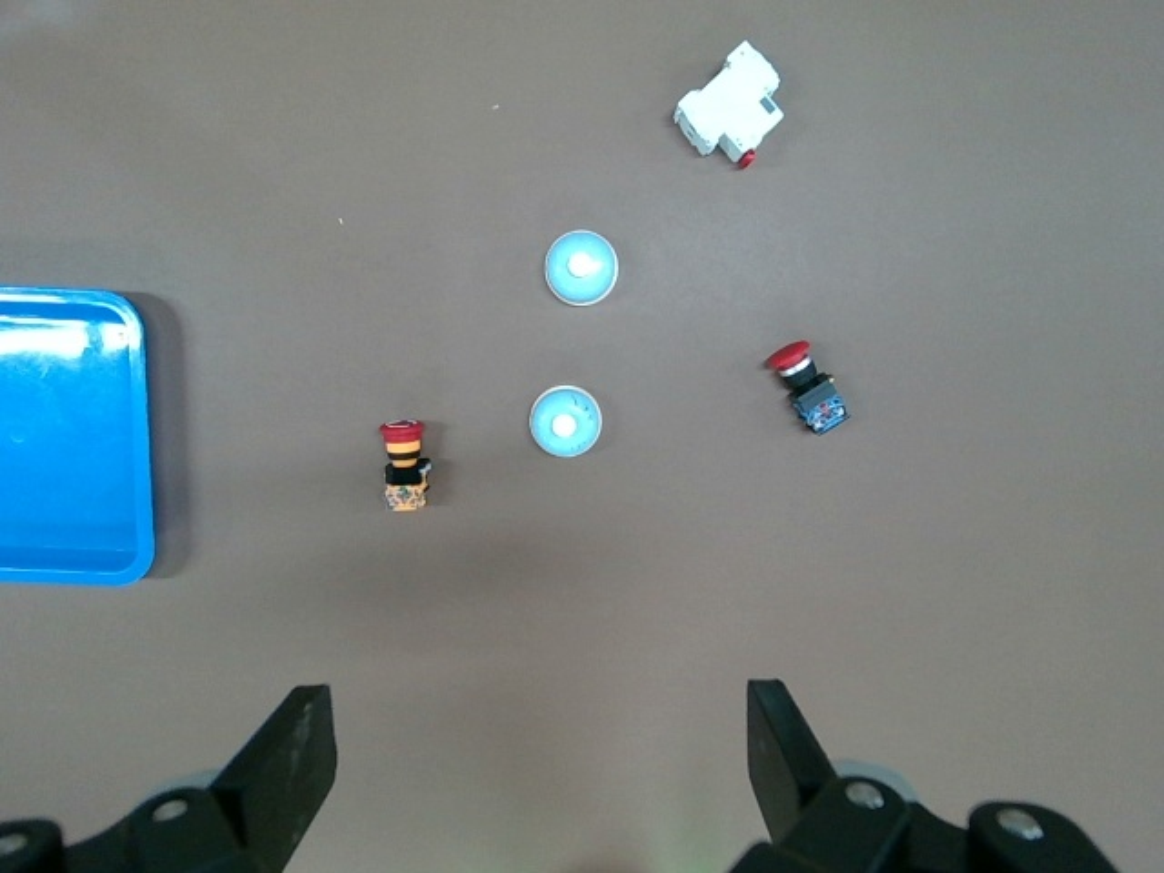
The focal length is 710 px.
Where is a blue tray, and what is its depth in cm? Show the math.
Location: (75, 419)
Opposite edges: (77, 291), (77, 582)
Size in the image = 582 - 291 = 291 px
Actual size ≈ 26.0 cm
Distance from the camera = focal length · actual size / size in the image = 710 · 26.0 / 291 = 63.4 cm
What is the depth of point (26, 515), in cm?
65.3
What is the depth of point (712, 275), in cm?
61.9
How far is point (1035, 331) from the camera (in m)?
0.62
